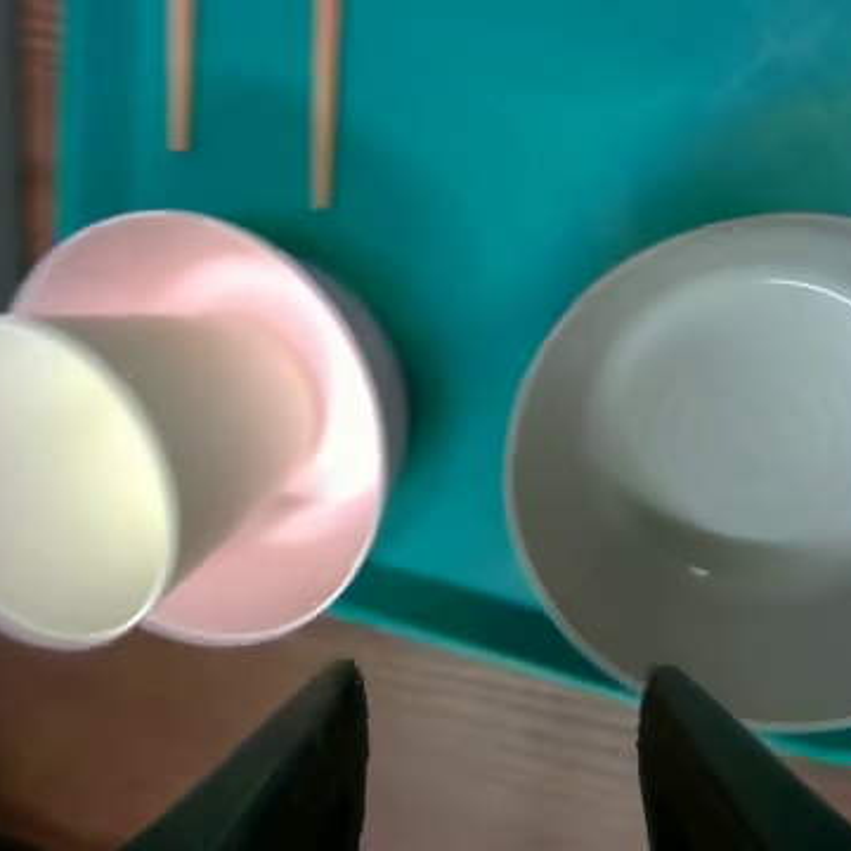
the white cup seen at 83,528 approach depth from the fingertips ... 82 mm
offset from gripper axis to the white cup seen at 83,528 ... left 99 mm and down 27 mm
